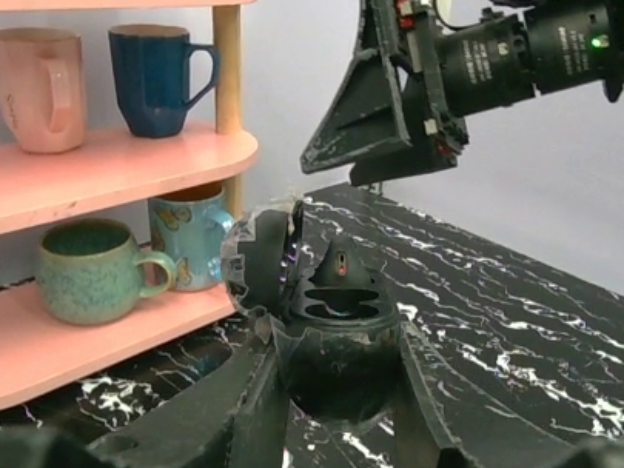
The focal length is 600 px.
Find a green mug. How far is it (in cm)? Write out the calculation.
Location: (90, 259)
Edge pixels: (38, 288), (151, 251)
Size in pixels = √((151 - 38)² + (288 - 251)²) = 119 px
True size ≈ 11.5 cm
Depth = focal length · true size / size in pixels = 600 · 11.5 / 119 = 58.0 cm
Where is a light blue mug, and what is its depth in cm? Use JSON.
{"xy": [188, 220], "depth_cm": 64.9}
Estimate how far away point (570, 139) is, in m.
0.88
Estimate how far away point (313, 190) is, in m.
1.08
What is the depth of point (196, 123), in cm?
72.1
